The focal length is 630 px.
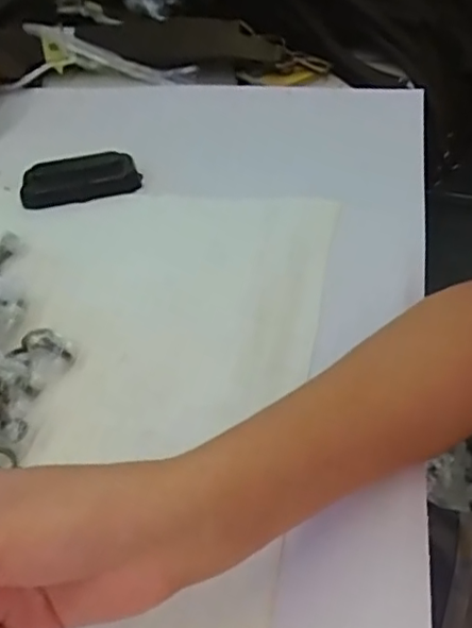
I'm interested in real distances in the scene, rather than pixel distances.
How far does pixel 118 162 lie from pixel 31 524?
0.421 meters

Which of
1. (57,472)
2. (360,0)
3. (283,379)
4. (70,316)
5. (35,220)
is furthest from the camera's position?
(360,0)

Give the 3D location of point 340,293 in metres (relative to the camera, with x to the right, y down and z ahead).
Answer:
(0.108, -0.021, 0.642)

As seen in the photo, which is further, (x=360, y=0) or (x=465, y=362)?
(x=360, y=0)

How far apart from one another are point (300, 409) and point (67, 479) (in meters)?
0.113

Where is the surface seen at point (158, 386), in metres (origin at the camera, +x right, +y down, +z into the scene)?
(-0.053, 0.051, 0.446)

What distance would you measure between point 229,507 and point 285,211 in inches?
12.42

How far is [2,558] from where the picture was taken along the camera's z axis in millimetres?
253

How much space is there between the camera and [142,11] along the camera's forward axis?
746mm

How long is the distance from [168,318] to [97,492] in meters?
0.234

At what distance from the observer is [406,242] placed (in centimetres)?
59.7

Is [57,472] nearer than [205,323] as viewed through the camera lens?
Yes

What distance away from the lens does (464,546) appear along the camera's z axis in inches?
17.44

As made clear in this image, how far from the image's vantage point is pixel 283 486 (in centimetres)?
29.4

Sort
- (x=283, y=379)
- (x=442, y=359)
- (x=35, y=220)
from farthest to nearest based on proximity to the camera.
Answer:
(x=35, y=220)
(x=283, y=379)
(x=442, y=359)

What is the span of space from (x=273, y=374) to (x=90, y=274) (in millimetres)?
180

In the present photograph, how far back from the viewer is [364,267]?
2.027ft

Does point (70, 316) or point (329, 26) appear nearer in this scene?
point (70, 316)

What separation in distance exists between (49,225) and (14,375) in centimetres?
16.8

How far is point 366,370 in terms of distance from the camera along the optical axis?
1.096 ft

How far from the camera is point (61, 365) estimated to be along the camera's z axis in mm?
447

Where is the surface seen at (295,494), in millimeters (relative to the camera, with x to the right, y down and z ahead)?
(28, 86, 300)

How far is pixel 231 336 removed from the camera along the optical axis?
46.1 centimetres
